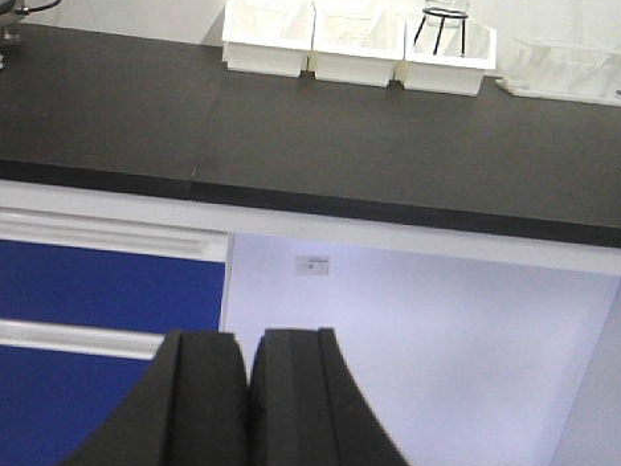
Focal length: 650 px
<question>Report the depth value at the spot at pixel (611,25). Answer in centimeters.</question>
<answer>Around 135.1 cm</answer>
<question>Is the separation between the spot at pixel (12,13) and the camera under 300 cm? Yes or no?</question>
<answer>Yes</answer>
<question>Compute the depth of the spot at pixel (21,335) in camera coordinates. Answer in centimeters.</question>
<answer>Around 77.2 cm</answer>
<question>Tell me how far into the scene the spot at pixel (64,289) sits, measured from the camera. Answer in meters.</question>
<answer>Around 0.746 m</answer>
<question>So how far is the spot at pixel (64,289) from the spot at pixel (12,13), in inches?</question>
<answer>Around 24.4 in</answer>
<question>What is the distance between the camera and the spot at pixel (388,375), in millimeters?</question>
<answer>Around 1257 mm</answer>
